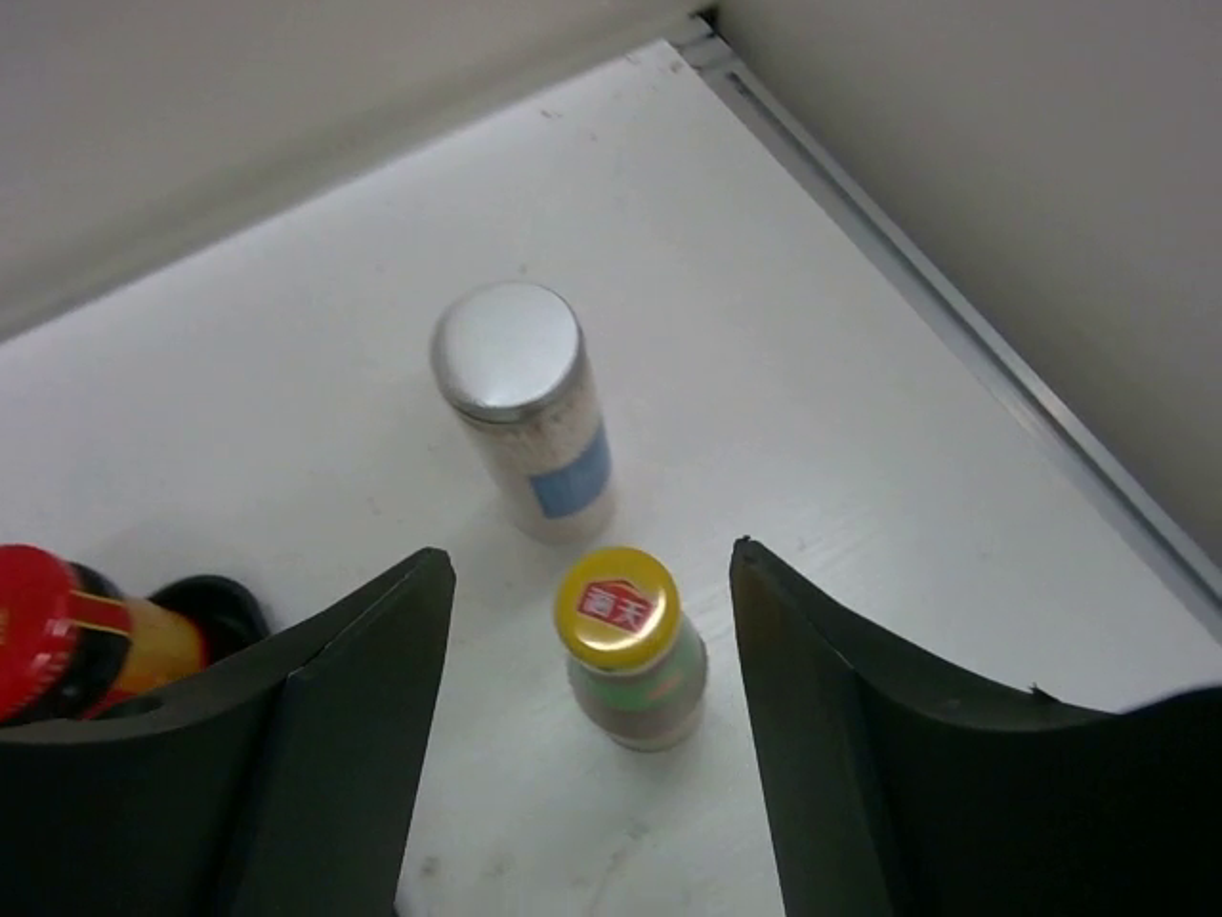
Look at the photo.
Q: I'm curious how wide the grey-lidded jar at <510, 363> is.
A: Roughly 2.1 in.
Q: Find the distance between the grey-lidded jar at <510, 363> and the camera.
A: The grey-lidded jar at <510, 363> sits about 11.0 in away.
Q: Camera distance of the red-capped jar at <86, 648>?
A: That's 10.9 in.
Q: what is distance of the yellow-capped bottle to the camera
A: 7.7 in.
